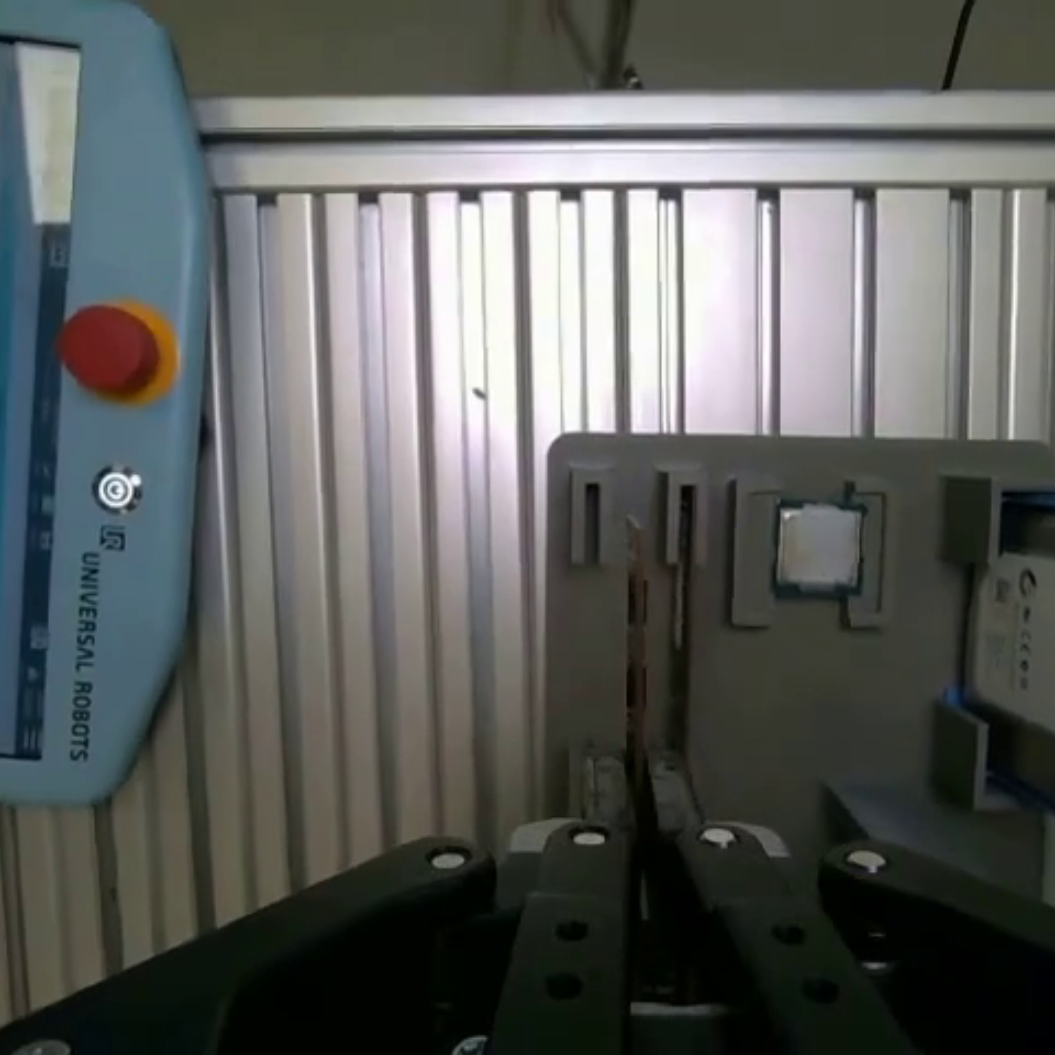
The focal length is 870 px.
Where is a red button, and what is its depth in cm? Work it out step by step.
Pixel: (108, 346)
Opposite edges: (78, 381), (139, 321)
Apparent size = sqrt((139 - 78)^2 + (381 - 321)^2) = 86 px
Physical size: about 2.9 cm
Depth = focal length * physical size / apparent size = 870 * 2.9 / 86 = 29.3 cm
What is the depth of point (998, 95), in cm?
34.3
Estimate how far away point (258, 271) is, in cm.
34.1
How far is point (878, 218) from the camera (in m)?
0.35
